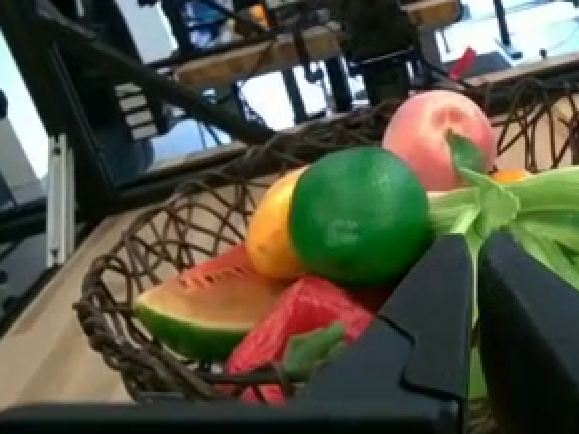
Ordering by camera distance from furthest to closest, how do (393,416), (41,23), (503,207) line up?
1. (41,23)
2. (503,207)
3. (393,416)

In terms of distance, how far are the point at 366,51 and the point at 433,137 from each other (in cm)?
32.7

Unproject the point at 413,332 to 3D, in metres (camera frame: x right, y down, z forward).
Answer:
(0.014, 0.013, 0.072)

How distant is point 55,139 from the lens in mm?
771

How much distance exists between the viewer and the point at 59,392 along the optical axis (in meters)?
0.490

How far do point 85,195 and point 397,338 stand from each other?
765mm

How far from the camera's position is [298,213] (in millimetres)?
325

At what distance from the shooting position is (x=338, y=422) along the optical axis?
37 mm

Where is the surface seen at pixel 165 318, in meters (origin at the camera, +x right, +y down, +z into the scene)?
(-0.062, 0.052, 0.368)

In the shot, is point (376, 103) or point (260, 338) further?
point (376, 103)

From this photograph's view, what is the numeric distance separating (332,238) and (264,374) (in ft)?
0.251

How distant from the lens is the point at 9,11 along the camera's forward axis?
2.359ft

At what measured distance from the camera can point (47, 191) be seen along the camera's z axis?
0.774 m

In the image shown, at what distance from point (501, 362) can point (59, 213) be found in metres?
0.713

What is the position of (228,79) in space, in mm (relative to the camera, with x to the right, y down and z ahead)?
(-157, -371, 1806)

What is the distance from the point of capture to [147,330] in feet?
1.243

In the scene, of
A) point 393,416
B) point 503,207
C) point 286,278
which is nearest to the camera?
point 393,416

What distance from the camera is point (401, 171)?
0.315 metres

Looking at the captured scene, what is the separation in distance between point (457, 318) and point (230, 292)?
321mm

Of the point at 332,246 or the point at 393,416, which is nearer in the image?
the point at 393,416

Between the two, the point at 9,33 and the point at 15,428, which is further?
the point at 9,33

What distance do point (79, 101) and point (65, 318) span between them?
0.284 meters

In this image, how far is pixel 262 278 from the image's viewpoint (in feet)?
1.298
